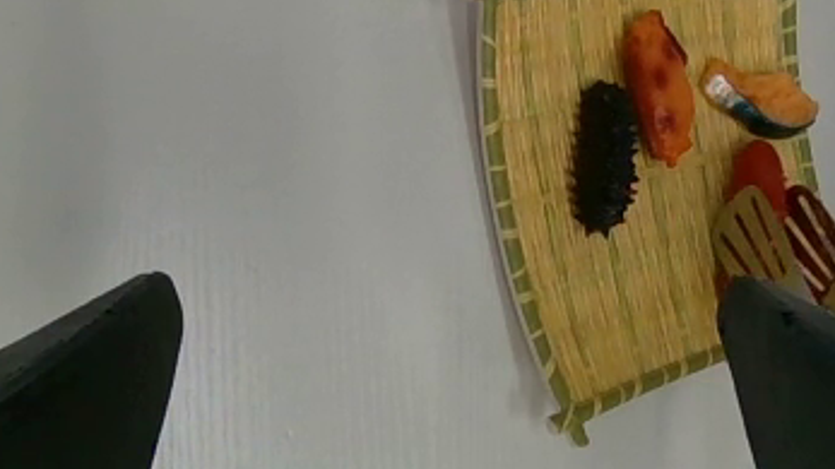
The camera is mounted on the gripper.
<question>how long is the food located at (653, 56)</question>
<answer>75 millimetres</answer>
<question>I want to know how far the food located at (653, 56) is from the camera.</question>
<answer>459 millimetres</answer>
